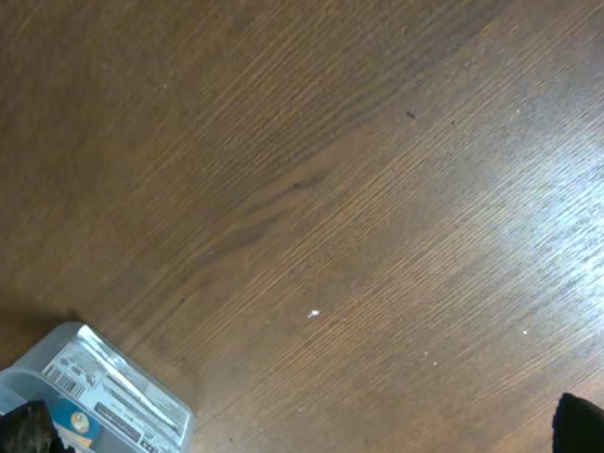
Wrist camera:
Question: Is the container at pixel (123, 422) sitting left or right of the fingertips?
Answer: left

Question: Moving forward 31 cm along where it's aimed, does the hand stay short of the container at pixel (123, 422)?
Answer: no

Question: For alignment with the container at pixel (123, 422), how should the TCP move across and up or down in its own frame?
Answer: left 9.2 cm; down 12.8 cm

